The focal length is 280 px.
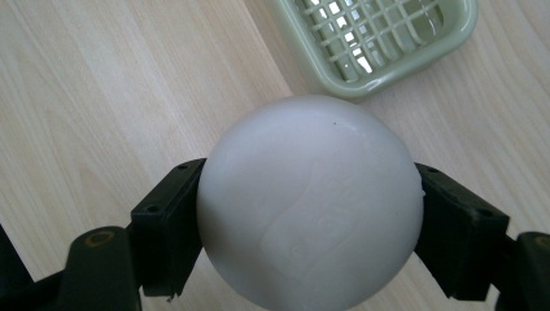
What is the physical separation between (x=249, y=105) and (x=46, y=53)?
0.448 feet

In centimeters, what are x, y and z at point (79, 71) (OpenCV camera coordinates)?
(-12.6, -5.4, 18.1)

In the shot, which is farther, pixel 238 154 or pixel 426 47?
pixel 426 47

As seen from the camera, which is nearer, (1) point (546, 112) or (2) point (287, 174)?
(2) point (287, 174)

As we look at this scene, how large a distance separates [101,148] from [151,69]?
6.1cm

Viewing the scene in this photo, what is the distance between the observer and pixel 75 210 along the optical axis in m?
0.187

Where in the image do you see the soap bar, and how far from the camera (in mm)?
[309,202], 71 mm

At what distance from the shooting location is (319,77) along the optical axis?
0.141m

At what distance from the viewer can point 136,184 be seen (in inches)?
7.24

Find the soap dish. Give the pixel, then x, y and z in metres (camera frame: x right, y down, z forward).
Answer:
(382,39), at (0.060, -0.065, 0.157)

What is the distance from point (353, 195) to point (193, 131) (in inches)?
5.21

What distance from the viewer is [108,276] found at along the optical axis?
0.174 feet

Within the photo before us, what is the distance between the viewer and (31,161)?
0.609 ft

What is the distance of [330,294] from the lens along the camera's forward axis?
0.240ft

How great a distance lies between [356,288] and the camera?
0.240 ft

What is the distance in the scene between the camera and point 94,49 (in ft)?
0.588

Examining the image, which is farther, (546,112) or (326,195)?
(546,112)

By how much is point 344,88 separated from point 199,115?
0.091m

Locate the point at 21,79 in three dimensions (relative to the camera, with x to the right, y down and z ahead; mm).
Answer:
(-164, -49, 182)
